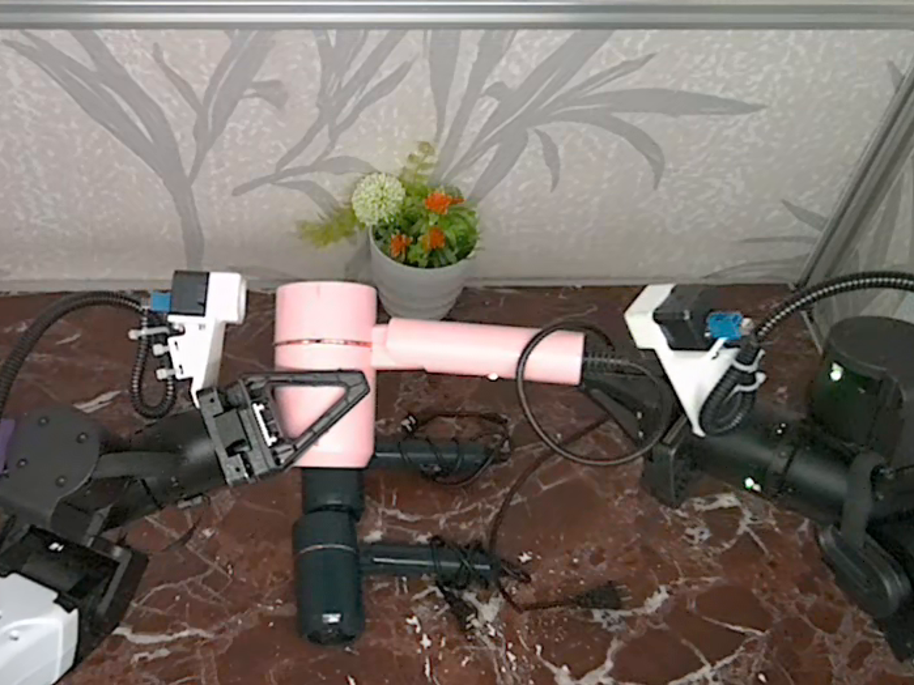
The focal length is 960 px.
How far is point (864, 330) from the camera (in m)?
0.526
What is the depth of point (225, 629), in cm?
93.9
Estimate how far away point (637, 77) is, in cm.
105.1
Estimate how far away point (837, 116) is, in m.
1.084
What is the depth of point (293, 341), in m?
0.615
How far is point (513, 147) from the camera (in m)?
1.117
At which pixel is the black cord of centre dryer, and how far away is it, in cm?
(411, 418), 108.1 cm
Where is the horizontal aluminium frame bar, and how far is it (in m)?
(889, 4), 0.983 m
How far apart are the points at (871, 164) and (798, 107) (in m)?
0.114
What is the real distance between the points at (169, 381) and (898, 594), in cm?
43.4
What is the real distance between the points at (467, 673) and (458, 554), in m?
0.111
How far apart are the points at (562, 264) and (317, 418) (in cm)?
74.8
